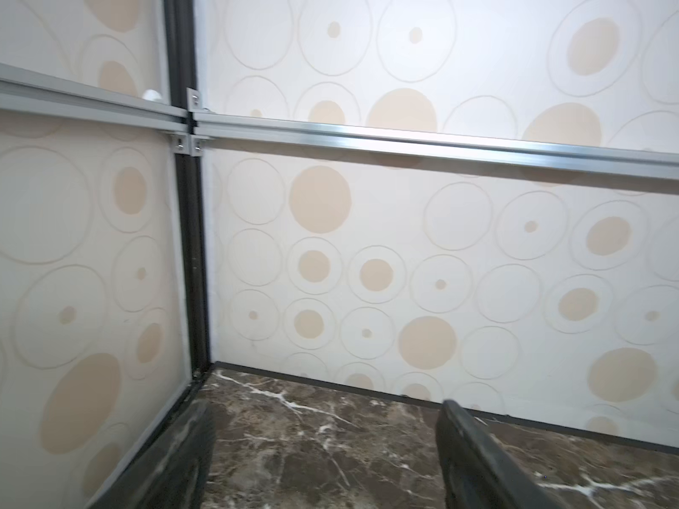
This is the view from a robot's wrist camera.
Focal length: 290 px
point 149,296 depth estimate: 42.5cm.
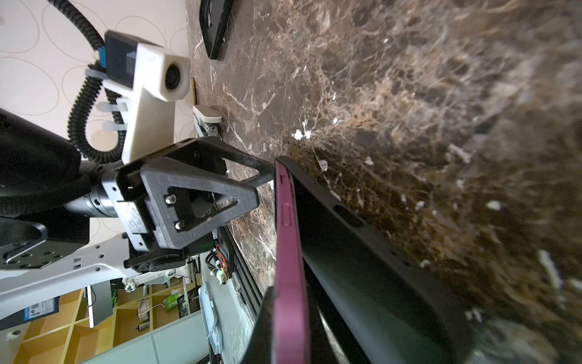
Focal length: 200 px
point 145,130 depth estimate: 16.4cm.
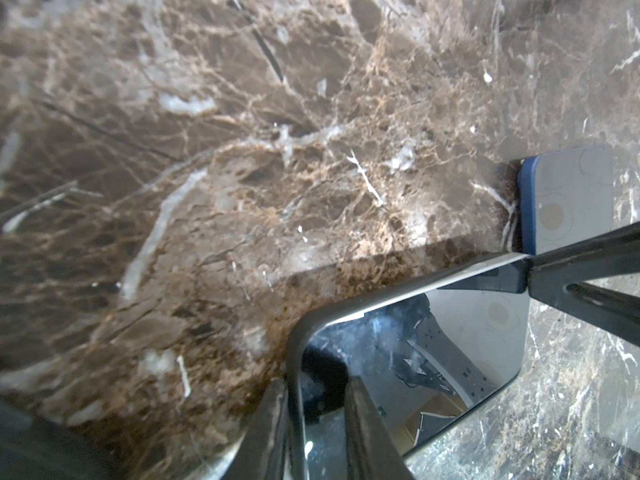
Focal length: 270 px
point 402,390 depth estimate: 11.4cm.
